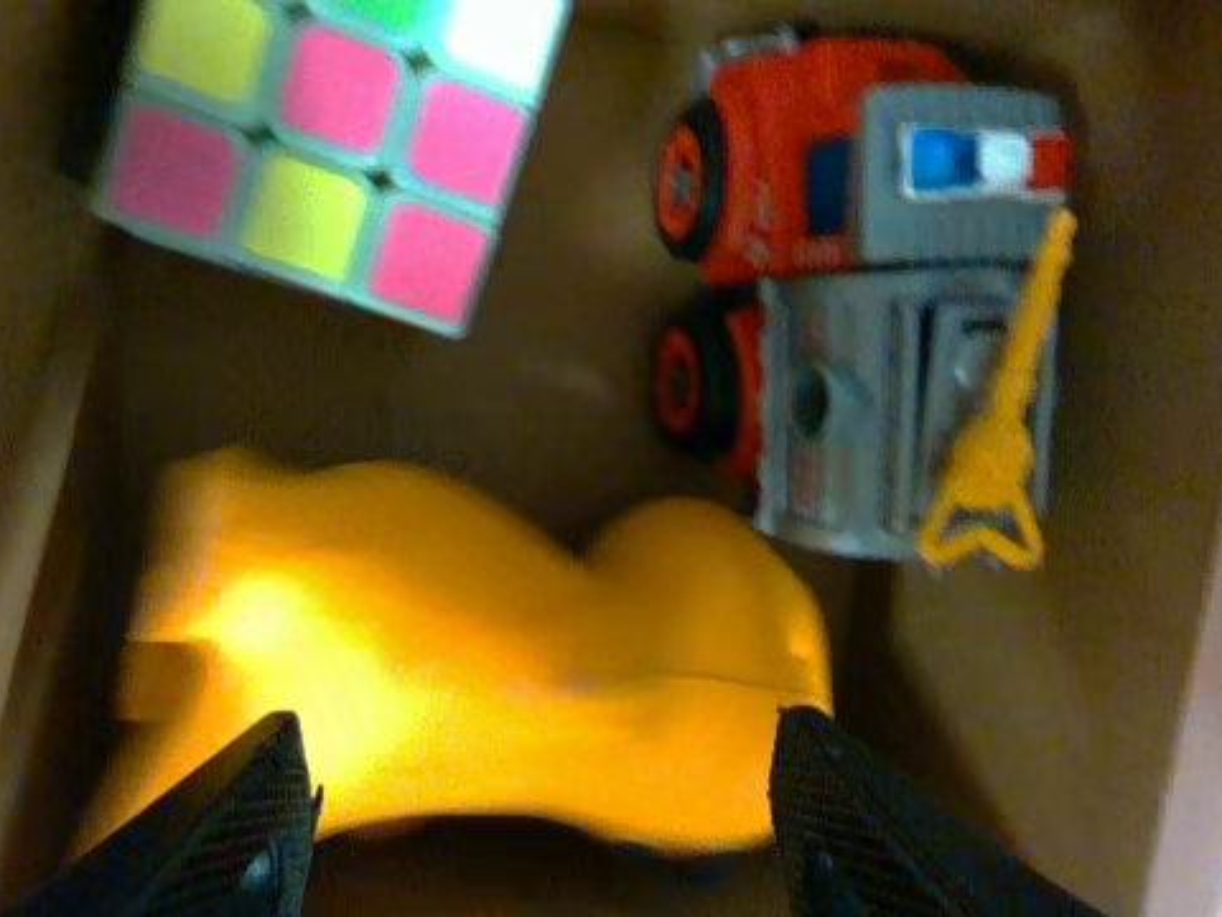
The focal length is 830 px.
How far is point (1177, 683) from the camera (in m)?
0.134
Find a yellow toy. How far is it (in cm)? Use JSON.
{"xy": [515, 678], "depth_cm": 13.2}
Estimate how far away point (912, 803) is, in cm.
7.0
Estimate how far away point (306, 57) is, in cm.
12.1
